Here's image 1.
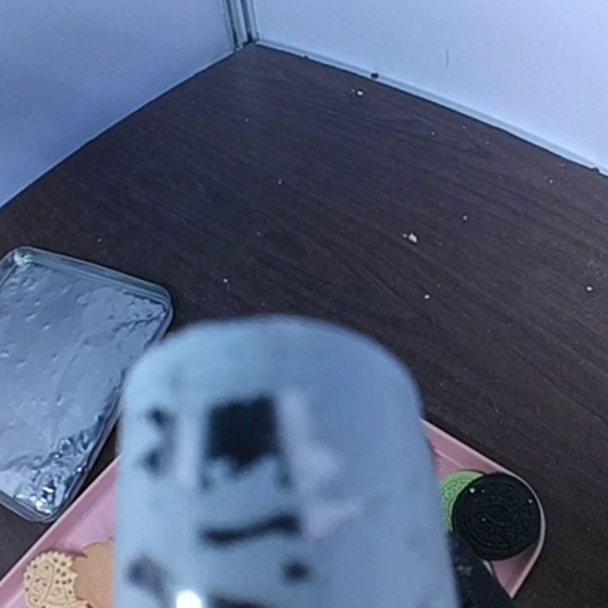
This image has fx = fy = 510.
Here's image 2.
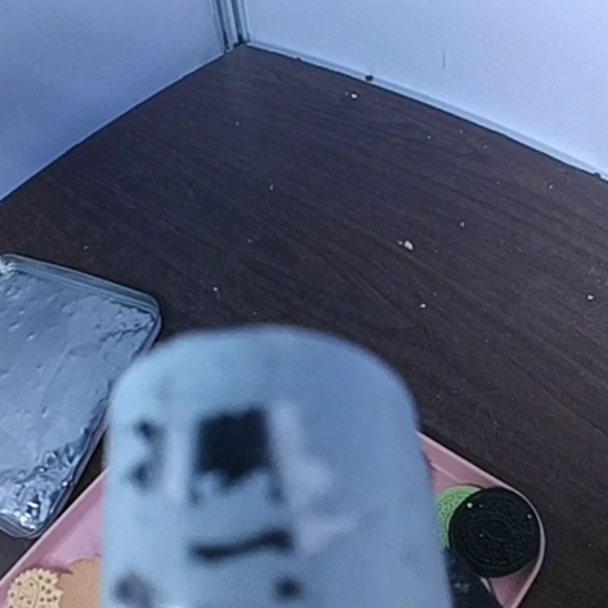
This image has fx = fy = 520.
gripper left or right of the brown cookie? right
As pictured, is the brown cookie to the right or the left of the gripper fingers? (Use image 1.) left
